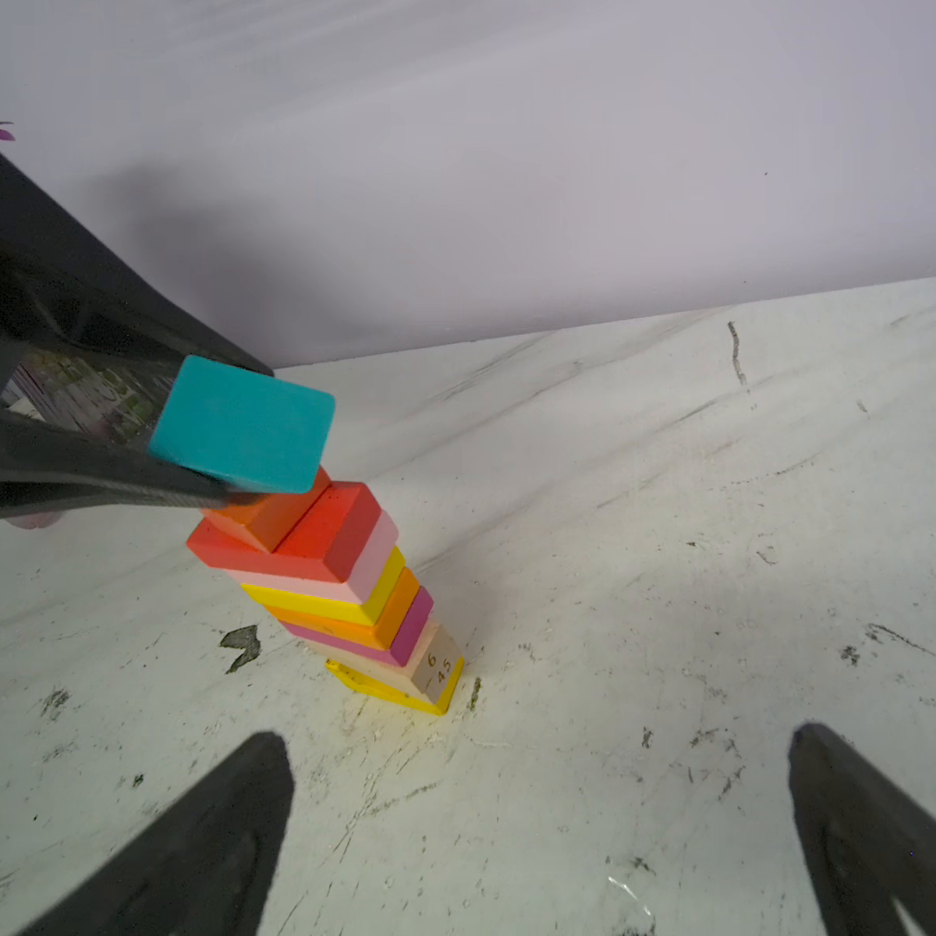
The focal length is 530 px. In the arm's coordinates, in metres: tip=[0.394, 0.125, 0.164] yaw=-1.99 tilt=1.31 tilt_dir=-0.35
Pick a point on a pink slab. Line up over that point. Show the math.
Pink slab: pixel (356, 590)
Going straight down, the gripper lands at: (628, 914)
Error right in the image ≈ -0.068 m
Error up in the image ≈ 0.067 m
Image right, in the arm's axes = (cos(yaw), sin(yaw)) = (cos(-1.99), sin(-1.99)) = (-0.407, -0.913)
Image up, in the arm's axes = (-sin(yaw), cos(yaw)) = (0.913, -0.407)
Move = error right * image right + error up * image up = -0.068 * (-0.407, -0.913) + 0.067 * (0.913, -0.407) = (0.089, 0.035) m
Target = tip + move = (0.394, 0.125) + (0.089, 0.035) = (0.483, 0.160) m
Distance to move = sqrt(0.089^2 + 0.035^2) = 0.096 m
Lined up already (within 0.02 m)? 0.096 >= 0.02, so no
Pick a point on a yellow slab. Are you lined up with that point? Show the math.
Yellow slab: pixel (278, 599)
Going straight down, the gripper lands at: (628, 914)
Error right in the image ≈ -0.110 m
Error up in the image ≈ 0.078 m
Image right, in the arm's axes = (cos(yaw), sin(yaw)) = (cos(-1.99), sin(-1.99)) = (-0.407, -0.913)
Image up, in the arm's axes = (-sin(yaw), cos(yaw)) = (0.913, -0.407)
Move = error right * image right + error up * image up = -0.110 * (-0.407, -0.913) + 0.078 * (0.913, -0.407) = (0.116, 0.069) m
Target = tip + move = (0.394, 0.125) + (0.116, 0.069) = (0.510, 0.194) m
Distance to move = sqrt(0.116^2 + 0.069^2) = 0.135 m
Lined up (within 0.02 m)? 0.135 >= 0.02, so no
